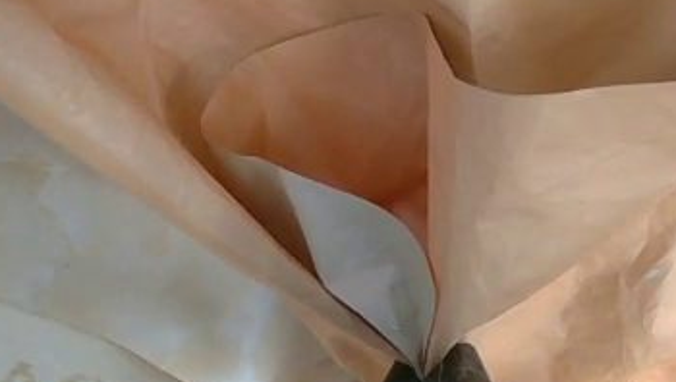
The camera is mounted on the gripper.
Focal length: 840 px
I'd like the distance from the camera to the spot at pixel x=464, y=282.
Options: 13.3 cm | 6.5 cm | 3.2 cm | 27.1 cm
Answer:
13.3 cm
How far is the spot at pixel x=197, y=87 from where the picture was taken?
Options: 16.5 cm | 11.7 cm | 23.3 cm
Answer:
16.5 cm
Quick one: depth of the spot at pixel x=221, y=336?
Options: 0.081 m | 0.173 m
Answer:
0.173 m
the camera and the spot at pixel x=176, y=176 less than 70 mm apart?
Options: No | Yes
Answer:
No
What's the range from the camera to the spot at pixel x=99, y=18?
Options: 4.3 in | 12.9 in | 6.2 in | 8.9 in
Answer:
6.2 in
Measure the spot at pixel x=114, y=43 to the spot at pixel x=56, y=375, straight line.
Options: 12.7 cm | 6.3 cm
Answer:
6.3 cm
